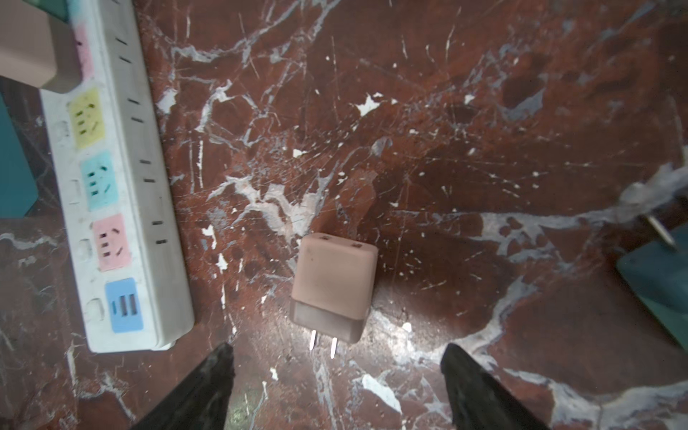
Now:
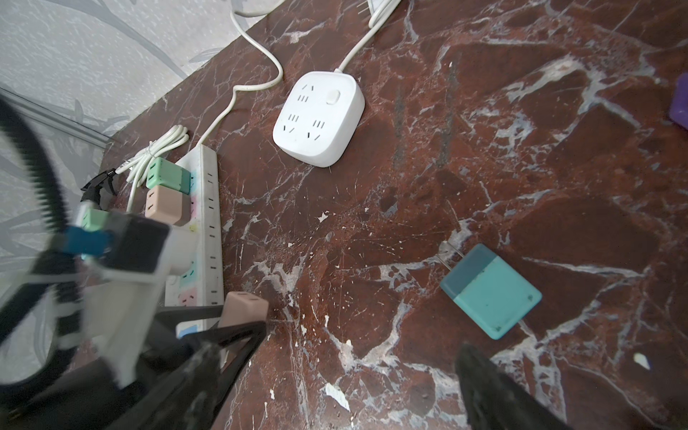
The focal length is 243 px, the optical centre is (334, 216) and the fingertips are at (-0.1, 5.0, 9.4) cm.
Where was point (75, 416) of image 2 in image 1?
out of view
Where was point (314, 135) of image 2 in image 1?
out of view
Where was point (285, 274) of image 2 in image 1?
[288, 205]
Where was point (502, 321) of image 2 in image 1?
out of view
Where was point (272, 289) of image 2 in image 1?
[266, 227]
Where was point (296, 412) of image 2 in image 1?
[314, 401]
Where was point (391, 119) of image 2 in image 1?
out of view
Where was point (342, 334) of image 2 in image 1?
[396, 312]
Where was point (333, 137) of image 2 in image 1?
out of view
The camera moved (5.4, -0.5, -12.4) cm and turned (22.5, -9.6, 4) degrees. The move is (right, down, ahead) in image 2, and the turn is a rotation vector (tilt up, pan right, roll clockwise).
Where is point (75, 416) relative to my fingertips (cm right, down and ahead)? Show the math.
Same point in image 1: out of view, so can't triangulate
Depth ≈ 12.7 cm
Right of the camera ≈ -13.6 cm
Down from the camera ≈ 9.8 cm
From the fingertips = (right, down, depth) - fingertips = (-13.6, 9.8, 12.7) - (-0.1, 5.0, 9.4) = (-13.5, 4.8, 3.3) cm
Between the fingers? no
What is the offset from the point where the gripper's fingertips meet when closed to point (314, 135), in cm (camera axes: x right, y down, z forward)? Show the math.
Same point in image 1: out of view, so can't triangulate
Depth ≈ 26.8 cm
Right of the camera ≈ -2.2 cm
Down from the camera ≈ -8.3 cm
From the fingertips = (right, down, depth) - fingertips = (-2.2, -8.3, 26.8) - (-0.1, 5.0, 9.4) = (-2.1, -13.3, 17.4) cm
Between the fingers? no
